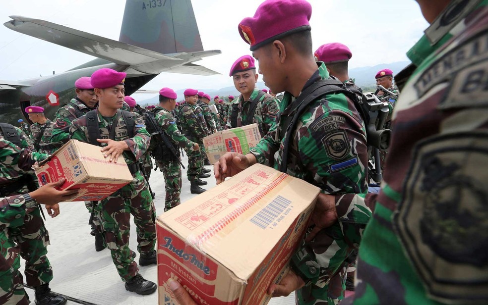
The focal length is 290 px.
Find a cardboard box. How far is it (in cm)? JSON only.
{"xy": [85, 171], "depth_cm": 138.6}
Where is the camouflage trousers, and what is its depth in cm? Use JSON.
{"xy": [121, 224], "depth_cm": 183.6}
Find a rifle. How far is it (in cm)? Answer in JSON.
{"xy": [157, 131], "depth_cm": 292.1}
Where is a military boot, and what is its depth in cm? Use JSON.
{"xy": [141, 285], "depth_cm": 186.4}
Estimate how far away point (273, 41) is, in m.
1.10
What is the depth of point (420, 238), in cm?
52.0
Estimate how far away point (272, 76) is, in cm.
114.7
